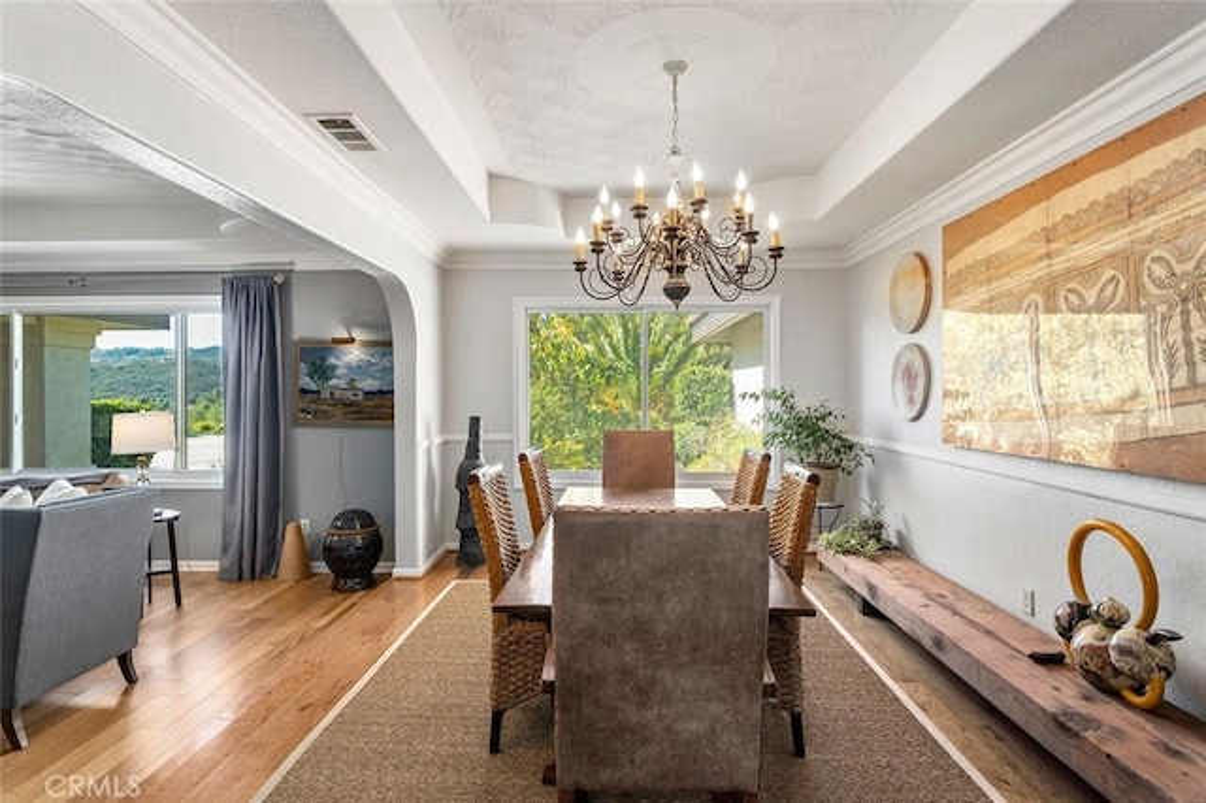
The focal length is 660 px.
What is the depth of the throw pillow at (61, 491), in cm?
307.6
